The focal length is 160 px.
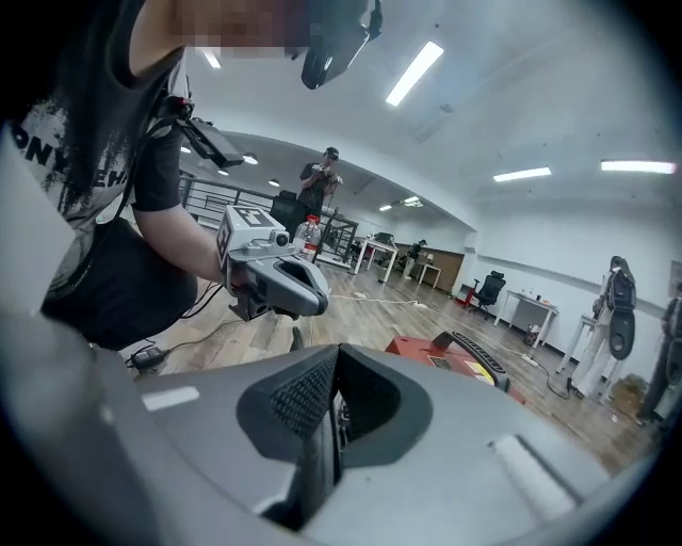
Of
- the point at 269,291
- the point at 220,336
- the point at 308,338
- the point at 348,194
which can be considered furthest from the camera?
the point at 348,194

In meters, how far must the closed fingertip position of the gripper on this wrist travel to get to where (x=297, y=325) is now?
0.87

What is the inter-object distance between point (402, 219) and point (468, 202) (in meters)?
2.23

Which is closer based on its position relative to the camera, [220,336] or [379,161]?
[220,336]

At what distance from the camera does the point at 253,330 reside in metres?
0.71

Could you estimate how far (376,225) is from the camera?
543.9cm

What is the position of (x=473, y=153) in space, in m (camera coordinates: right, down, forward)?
(3.092, -2.629, 2.647)

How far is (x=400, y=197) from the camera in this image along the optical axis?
5.20 meters

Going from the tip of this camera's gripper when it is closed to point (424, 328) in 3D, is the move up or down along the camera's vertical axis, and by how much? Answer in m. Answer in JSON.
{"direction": "down", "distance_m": 0.564}

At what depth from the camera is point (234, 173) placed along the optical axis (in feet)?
16.86

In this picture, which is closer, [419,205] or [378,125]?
[378,125]

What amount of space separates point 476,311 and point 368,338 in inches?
159.73

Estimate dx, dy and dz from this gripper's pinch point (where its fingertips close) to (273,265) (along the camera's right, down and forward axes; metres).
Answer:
(-0.076, -0.054, 0.085)

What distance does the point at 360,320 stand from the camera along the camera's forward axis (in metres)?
1.22

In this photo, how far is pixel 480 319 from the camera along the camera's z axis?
2563mm

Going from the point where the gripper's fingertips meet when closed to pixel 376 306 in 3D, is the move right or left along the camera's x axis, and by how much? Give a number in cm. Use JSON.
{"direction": "right", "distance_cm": 39.4}

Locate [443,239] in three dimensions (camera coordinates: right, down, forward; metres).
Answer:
(3.804, -0.982, 5.336)

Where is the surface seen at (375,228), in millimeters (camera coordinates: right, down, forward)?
(1212, -1296, 5463)

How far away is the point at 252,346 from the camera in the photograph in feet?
1.99

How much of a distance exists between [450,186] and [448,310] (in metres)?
3.21

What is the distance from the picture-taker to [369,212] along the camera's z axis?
531.6 cm

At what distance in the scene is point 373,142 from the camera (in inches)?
118.57

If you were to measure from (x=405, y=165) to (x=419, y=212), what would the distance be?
252.3 cm

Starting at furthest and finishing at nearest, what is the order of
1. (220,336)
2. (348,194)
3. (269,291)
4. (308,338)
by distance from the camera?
1. (348,194)
2. (308,338)
3. (220,336)
4. (269,291)

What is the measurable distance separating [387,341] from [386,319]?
413 millimetres

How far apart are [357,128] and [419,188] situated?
1960mm

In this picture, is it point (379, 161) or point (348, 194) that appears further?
point (348, 194)
